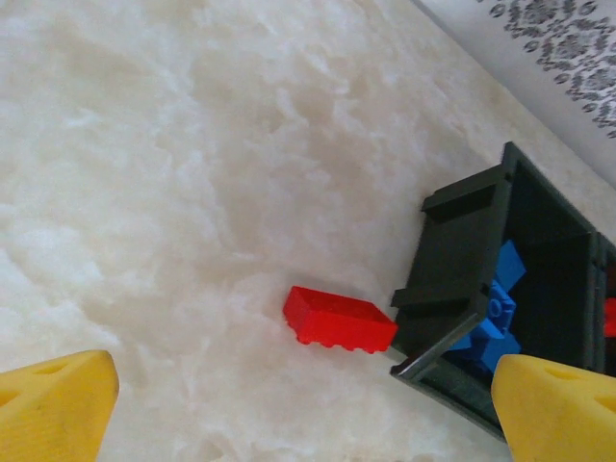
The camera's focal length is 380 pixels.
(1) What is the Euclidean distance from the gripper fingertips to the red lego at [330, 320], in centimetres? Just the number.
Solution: 12.3
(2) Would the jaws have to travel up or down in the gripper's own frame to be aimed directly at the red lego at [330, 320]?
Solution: down
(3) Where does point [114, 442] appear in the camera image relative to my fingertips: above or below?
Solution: below
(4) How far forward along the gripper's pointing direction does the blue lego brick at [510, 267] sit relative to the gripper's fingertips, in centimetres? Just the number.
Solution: 20.0
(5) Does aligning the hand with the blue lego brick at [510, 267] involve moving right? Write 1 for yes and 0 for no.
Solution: 1
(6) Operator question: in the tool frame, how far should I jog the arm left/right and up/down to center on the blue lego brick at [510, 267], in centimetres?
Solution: right: 17.0, down: 8.9
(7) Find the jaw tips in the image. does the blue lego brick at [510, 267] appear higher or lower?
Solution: higher
